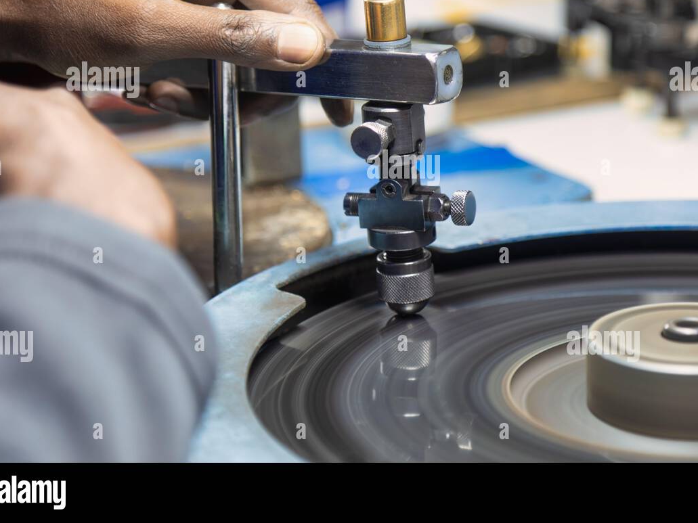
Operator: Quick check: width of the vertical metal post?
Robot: 1.3 cm.
